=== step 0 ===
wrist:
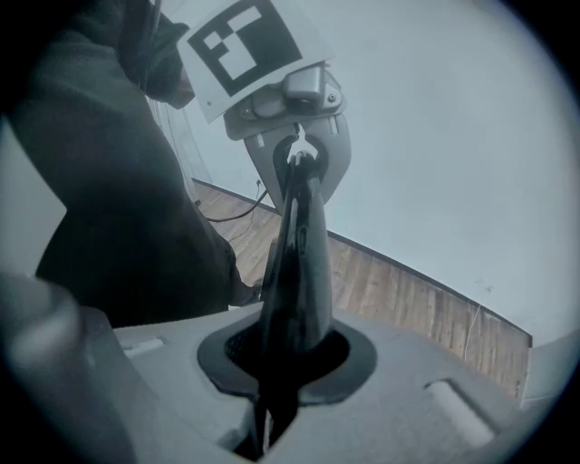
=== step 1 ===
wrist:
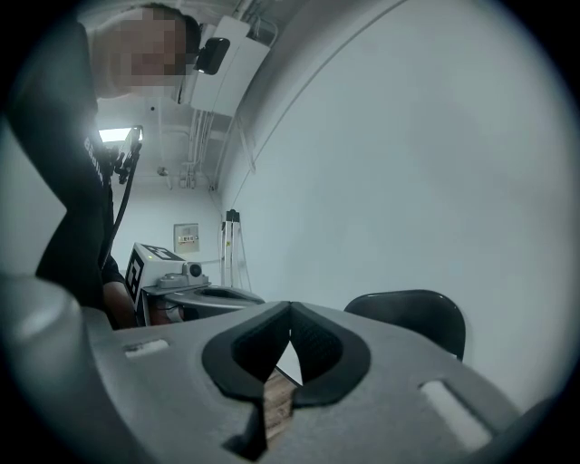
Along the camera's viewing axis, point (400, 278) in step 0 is 0.981 m out.
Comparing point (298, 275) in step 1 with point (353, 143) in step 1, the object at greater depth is point (298, 275) in step 1.
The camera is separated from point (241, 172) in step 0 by 1.192 m.
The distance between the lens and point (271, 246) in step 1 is 0.991 m.
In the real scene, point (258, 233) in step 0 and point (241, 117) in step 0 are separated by 1.165 m, point to point.
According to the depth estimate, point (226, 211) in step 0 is 1.383 m from the camera.
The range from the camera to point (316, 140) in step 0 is 0.101 m.
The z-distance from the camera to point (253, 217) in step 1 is 1.221 m.
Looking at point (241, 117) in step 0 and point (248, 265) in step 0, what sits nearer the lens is point (241, 117) in step 0.
